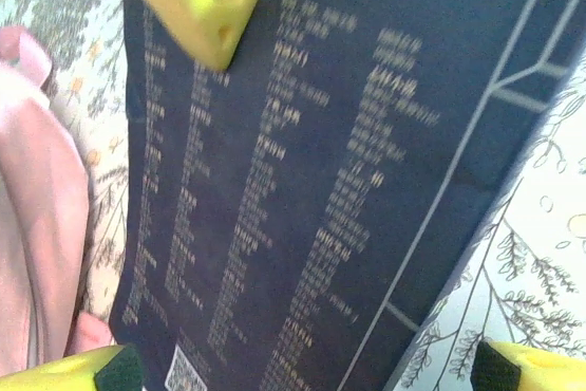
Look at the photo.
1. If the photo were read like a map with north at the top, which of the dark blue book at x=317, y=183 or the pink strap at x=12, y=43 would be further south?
the dark blue book
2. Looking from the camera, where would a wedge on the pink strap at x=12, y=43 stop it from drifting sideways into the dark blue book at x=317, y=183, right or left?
right
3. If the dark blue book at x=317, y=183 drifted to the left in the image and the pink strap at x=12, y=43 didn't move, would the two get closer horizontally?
yes
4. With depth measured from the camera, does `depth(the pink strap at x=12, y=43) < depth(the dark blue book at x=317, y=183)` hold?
no
